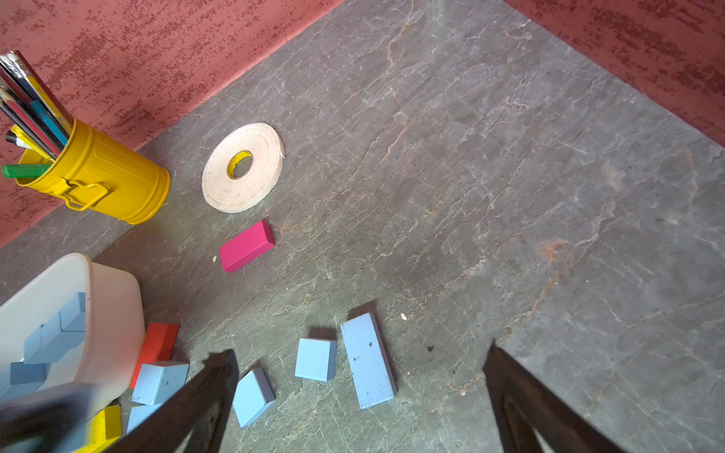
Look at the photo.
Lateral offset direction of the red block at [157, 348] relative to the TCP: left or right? Left.
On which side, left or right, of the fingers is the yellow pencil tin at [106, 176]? Left.
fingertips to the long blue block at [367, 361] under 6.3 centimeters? No.
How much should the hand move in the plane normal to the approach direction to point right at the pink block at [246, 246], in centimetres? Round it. 12 centimeters to the left, 6 centimeters down.
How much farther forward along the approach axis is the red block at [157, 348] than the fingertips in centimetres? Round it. 12 centimeters.
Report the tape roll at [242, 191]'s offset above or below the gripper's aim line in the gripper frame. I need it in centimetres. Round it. 2 centimeters down.
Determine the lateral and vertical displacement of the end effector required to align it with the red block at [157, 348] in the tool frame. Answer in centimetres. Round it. 21 centimeters to the left, 15 centimeters down.
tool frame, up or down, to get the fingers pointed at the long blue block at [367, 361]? Down.
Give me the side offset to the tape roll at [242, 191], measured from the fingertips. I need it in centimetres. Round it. 15 centimeters to the left.
